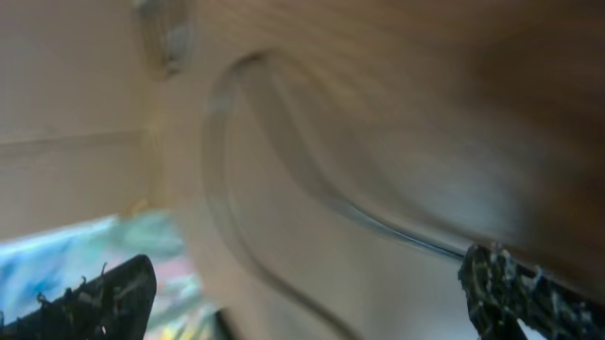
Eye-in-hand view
The surface at 563,252 is how far from the camera?
Options: 11 cm | 2 cm | 3 cm | 6 cm
11 cm
closer to camera: the surface at 497,90 or the surface at 420,204?
Options: the surface at 497,90 | the surface at 420,204
the surface at 497,90
Which one is more in the foreground, the surface at 386,325 or the surface at 465,138?
Options: the surface at 386,325 | the surface at 465,138
the surface at 465,138
Please tell me the depth of the surface at 75,21 as seen from the camera.
Options: 101 cm | 48 cm | 438 cm | 210 cm
48 cm
In three-dimensional space, how far apart are the surface at 438,97 and the surface at 465,138? Roughly is fine.
2 cm
How far does the surface at 438,97 lie from the point of view of this shot?
Options: 7 cm | 13 cm | 4 cm
13 cm
